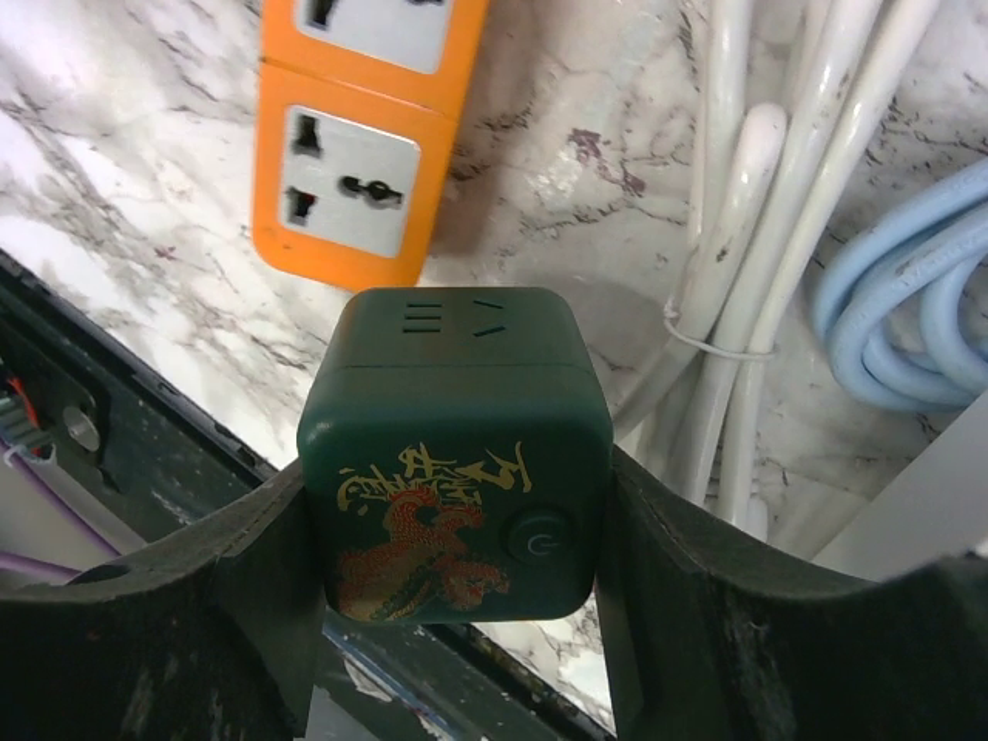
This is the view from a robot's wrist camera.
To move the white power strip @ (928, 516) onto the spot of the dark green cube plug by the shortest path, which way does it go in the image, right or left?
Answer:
Left.
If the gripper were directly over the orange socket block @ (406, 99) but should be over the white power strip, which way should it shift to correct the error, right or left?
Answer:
Right.
